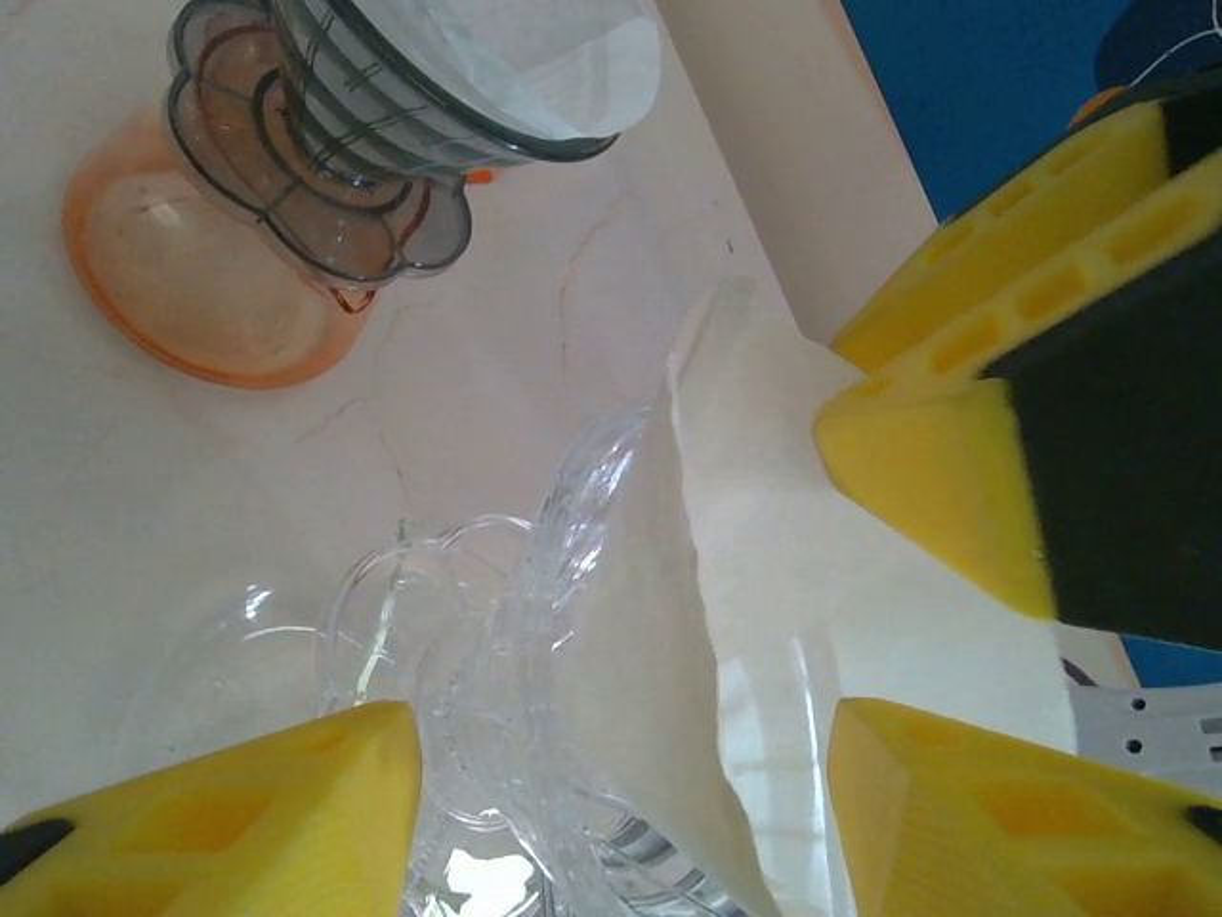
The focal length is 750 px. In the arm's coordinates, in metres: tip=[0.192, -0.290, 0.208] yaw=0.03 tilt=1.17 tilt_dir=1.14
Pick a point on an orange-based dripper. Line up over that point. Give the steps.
Orange-based dripper: at (210, 287)
Spot straight below the gripper: (129, 822)
Offset right in the picture: about -0.026 m (measured parallel to the ground, though from here the point appears right of the landing spot)
Offset up in the picture: about 0.178 m
Picture right, in the arm's axes = (cos(yaw), sin(yaw)) = (cos(0.03), sin(0.03)) = (1.000, 0.030)
Picture up, in the arm's axes = (-sin(yaw), cos(yaw)) = (-0.030, 1.000)
Move = offset right * picture right + offset up * picture up = -0.026 * (1.000, 0.030) + 0.178 * (-0.030, 1.000) = (-0.031, 0.177) m
New position = tip + move = (0.192, -0.290) + (-0.031, 0.177) = (0.161, -0.113) m
Distance to move = sqrt((-0.031)^2 + 0.177^2) = 0.180 m
Already lined up (within 0.02 m)? 0.180 >= 0.02, so no
